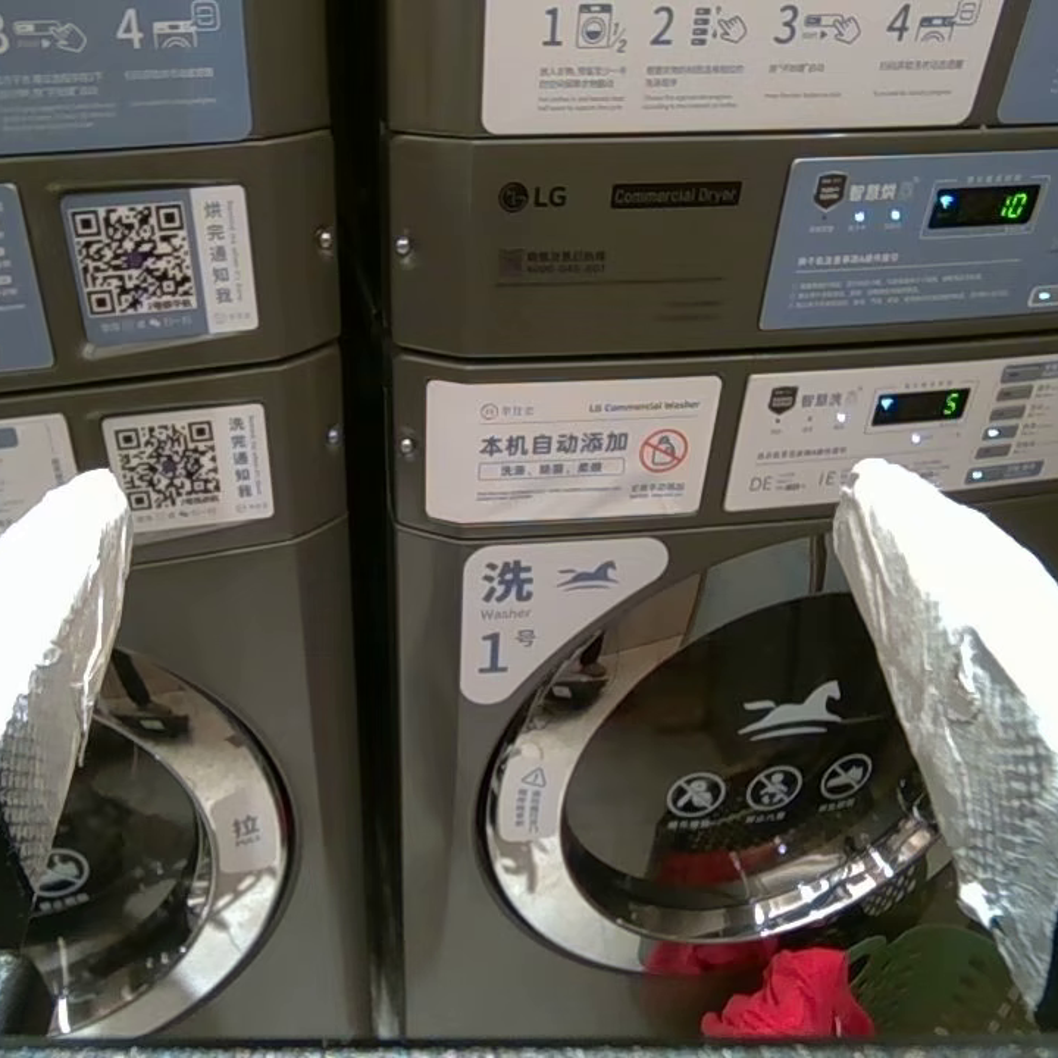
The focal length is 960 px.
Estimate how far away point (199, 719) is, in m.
0.738
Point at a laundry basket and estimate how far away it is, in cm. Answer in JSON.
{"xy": [936, 989], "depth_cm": 101.4}
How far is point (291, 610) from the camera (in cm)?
70.3
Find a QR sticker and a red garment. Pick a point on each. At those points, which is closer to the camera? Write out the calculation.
QR sticker: pixel (132, 237), depth ~ 53.3 cm
Red garment: pixel (805, 1008), depth ~ 91.7 cm
Depths: 53.3 < 91.7
Closer: QR sticker
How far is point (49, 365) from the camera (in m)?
0.556
